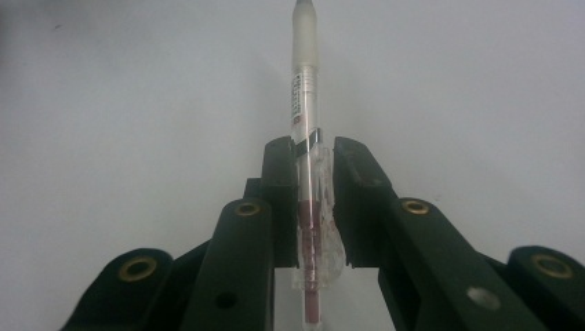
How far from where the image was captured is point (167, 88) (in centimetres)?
18.8

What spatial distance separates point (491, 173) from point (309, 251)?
0.127 meters

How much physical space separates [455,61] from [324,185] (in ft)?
0.553

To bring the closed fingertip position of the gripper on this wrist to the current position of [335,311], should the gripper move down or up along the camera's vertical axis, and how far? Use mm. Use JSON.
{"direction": "down", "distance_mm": 54}

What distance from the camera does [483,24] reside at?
0.223 metres

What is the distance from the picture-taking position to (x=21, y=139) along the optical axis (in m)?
0.166

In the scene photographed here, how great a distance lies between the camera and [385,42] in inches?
8.39

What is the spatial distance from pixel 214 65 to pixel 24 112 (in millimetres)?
115

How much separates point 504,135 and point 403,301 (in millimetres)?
151

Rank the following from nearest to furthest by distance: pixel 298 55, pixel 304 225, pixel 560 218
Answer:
pixel 304 225 → pixel 298 55 → pixel 560 218

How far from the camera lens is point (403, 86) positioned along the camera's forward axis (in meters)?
0.191

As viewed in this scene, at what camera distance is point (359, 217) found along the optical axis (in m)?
0.078

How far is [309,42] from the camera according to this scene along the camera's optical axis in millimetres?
125

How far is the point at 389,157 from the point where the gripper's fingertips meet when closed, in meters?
0.068

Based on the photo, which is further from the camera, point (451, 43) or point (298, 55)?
point (451, 43)

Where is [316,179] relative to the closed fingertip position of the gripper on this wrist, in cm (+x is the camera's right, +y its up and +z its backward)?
(-0.1, 0.2, 2.2)

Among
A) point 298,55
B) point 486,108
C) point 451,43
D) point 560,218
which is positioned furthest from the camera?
point 451,43

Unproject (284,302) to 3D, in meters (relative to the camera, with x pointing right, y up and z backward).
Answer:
(-0.003, -0.052, -0.113)

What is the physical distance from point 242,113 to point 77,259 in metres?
0.108

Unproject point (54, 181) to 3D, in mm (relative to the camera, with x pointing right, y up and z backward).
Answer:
(-122, -8, -153)

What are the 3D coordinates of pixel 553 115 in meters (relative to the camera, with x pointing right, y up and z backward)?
(0.157, 0.030, -0.179)

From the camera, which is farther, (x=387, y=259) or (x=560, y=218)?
(x=560, y=218)

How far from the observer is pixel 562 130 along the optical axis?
173 millimetres

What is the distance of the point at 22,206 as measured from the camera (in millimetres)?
145

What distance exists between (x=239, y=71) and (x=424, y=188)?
0.438 ft

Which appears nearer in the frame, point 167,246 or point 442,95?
point 167,246

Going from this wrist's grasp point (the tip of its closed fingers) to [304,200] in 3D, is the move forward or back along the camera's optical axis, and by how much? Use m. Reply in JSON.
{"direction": "back", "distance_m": 0.023}
